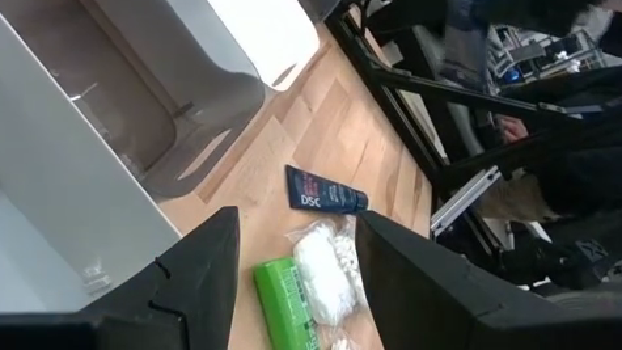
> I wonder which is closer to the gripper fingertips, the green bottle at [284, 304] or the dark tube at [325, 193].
The green bottle
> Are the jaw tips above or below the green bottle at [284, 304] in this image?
Above
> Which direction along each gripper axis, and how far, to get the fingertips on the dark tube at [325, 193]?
Right 5.6 cm, then down 13.2 cm, then forward 29.9 cm
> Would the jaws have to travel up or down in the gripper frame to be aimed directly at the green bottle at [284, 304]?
Down
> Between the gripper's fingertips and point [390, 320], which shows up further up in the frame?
The gripper's fingertips
